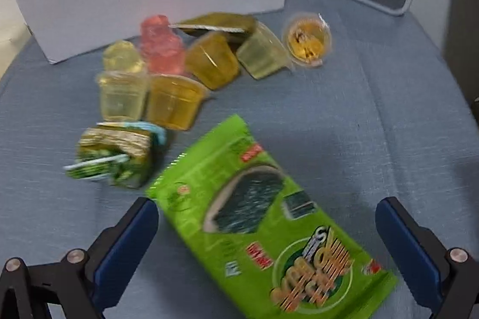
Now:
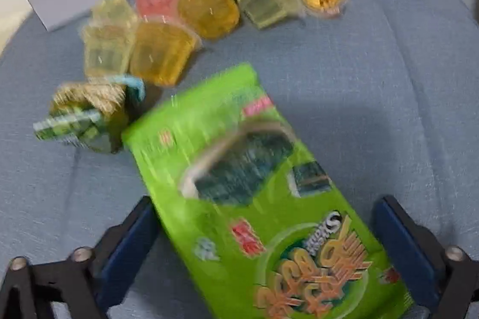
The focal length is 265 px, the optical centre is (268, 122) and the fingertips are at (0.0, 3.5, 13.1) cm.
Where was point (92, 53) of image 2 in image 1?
[107, 97]
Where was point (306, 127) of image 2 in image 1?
[296, 161]
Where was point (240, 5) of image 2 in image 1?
[239, 59]
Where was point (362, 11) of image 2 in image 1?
[341, 59]
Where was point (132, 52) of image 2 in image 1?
[147, 99]
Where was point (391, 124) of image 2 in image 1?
[365, 155]
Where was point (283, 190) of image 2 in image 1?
[280, 216]
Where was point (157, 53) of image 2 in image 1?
[171, 104]
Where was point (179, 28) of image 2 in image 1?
[189, 82]
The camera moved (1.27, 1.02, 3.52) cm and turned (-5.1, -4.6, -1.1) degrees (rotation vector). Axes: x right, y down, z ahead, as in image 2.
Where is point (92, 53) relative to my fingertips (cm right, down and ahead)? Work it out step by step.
Same point in image 1: (107, 97)
Lens distortion: too large to triangulate
Estimated depth ≈ 14.5 cm
Right of the camera ≈ -11.9 cm
Down from the camera ≈ -4.7 cm
Offset = (right, down, depth) − fingertips = (-11.9, -4.7, 14.5) − (0.0, 3.5, 13.1) = (-11.9, -8.2, 1.4) cm
If I closed now, would that point be between the fingertips? no
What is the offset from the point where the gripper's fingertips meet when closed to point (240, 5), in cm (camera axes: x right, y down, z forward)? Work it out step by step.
Same point in image 1: (239, 59)
Lens distortion: too large to triangulate
Estimated depth ≈ 16.2 cm
Right of the camera ≈ -1.9 cm
Down from the camera ≈ -7.7 cm
Offset = (right, down, depth) − fingertips = (-1.9, -7.7, 16.2) − (0.0, 3.5, 13.1) = (-1.9, -11.2, 3.1) cm
If I closed now, would that point be between the fingertips? no
